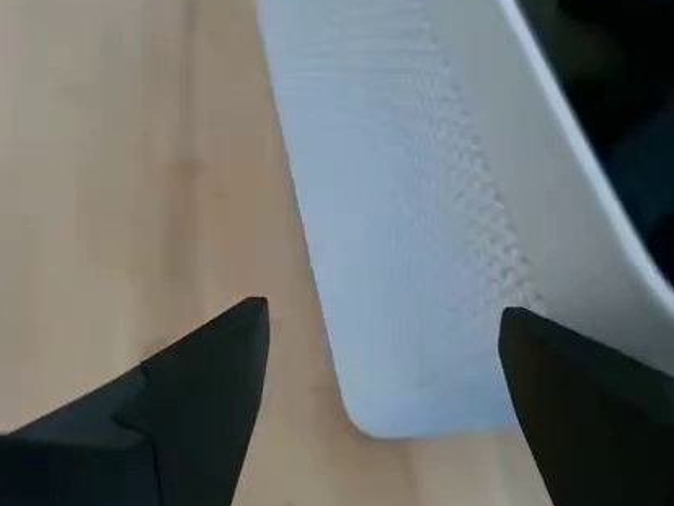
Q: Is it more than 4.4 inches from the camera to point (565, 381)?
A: Nope
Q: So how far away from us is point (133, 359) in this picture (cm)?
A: 26.0 centimeters
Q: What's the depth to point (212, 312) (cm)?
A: 28.1 centimeters
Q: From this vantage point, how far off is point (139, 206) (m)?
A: 0.296 meters
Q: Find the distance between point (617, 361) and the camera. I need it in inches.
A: 3.1 inches
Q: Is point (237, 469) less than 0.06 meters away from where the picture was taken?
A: Nope
